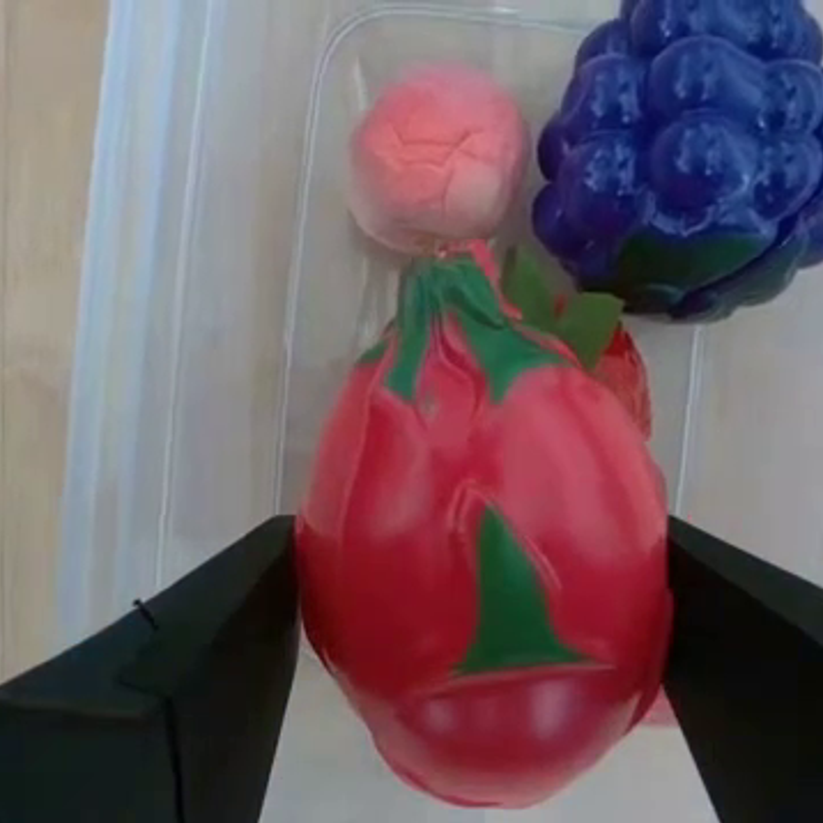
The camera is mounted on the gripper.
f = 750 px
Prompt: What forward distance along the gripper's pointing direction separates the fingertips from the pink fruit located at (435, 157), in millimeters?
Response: Around 29 mm to go.

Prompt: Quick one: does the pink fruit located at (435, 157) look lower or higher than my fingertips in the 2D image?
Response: In the 2D image, the pink fruit located at (435, 157) appears higher than the fingertips.

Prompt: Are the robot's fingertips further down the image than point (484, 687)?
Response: No.

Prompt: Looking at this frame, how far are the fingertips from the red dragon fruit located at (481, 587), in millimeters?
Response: The gap is 30 mm.

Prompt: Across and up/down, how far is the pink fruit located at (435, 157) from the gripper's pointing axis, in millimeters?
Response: The gripper should go 4 mm left and 53 mm up.

